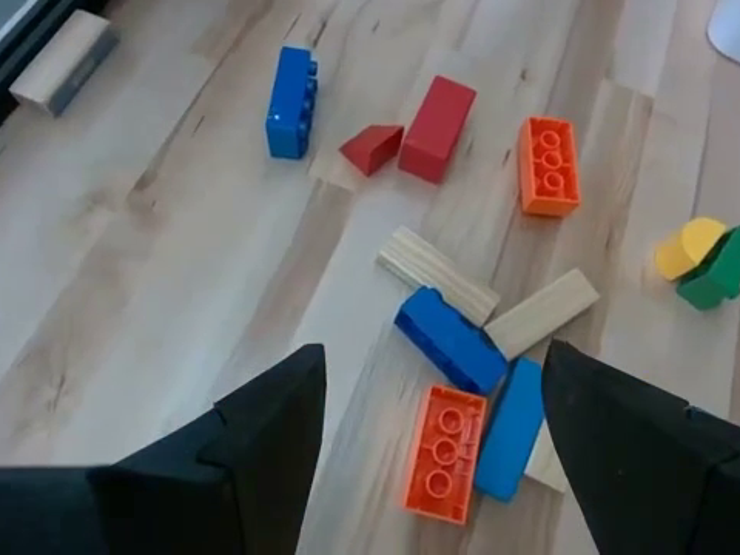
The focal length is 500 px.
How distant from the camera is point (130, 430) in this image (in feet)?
0.877

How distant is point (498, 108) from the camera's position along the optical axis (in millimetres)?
365

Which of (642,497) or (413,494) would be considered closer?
(642,497)

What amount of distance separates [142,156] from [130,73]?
6.8 centimetres

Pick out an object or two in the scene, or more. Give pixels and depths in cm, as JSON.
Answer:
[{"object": "blue brick", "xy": [292, 99], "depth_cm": 31.2}, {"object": "red block", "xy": [438, 127], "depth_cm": 31.8}, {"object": "orange six-stud brick", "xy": [549, 165], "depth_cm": 33.5}]

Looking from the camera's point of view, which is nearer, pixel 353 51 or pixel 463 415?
pixel 463 415

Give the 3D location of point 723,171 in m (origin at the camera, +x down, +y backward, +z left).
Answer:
(-0.079, -0.363, -0.265)

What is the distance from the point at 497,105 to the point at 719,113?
183 millimetres

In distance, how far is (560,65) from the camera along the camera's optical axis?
386mm

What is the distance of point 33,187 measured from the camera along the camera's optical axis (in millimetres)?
311

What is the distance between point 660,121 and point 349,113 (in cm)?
23.9

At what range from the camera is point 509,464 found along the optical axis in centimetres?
26.1

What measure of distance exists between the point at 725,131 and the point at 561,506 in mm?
313

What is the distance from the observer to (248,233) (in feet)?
1.027

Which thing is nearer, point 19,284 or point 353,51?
point 19,284

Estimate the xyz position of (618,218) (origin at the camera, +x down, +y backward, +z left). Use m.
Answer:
(-0.041, -0.341, -0.173)

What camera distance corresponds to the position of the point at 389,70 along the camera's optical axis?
369 millimetres

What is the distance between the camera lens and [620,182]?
35.1 cm
